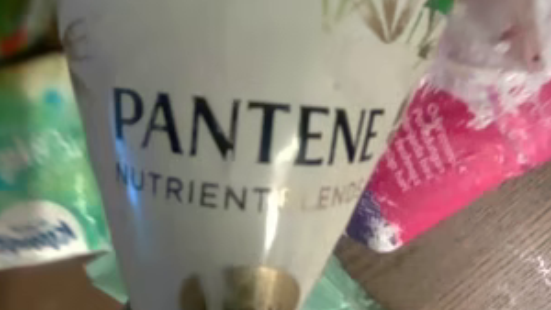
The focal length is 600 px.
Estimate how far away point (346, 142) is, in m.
0.06
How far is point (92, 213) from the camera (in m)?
0.22
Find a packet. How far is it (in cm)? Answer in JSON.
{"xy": [6, 107], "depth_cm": 21.0}
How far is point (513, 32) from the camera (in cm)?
17.5
